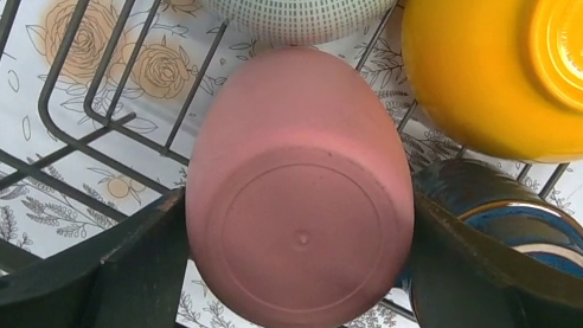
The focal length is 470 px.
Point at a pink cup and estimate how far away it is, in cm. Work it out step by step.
Pixel: (301, 190)
Endpoints: (187, 189), (411, 189)
Size in pixels = 411 - 187 = 224 px
True size ≈ 5.5 cm
Distance from the camera = focal length * true size / size in pixels = 470 * 5.5 / 224 = 11.5 cm
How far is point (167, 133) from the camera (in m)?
0.238
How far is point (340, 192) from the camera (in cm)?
10.9
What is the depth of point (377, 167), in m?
0.108
